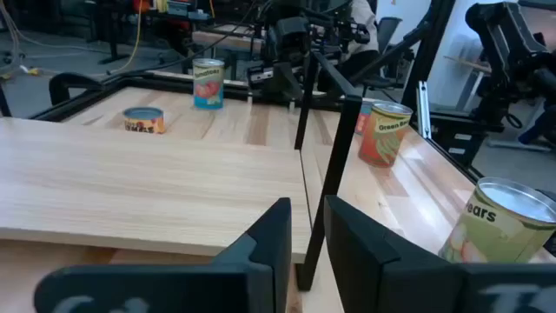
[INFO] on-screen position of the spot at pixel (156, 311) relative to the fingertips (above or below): Below.
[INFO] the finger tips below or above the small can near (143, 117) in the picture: Below.
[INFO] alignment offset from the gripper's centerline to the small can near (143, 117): 24.1 cm to the left, 3.9 cm down.
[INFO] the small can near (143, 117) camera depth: 47.0 cm.
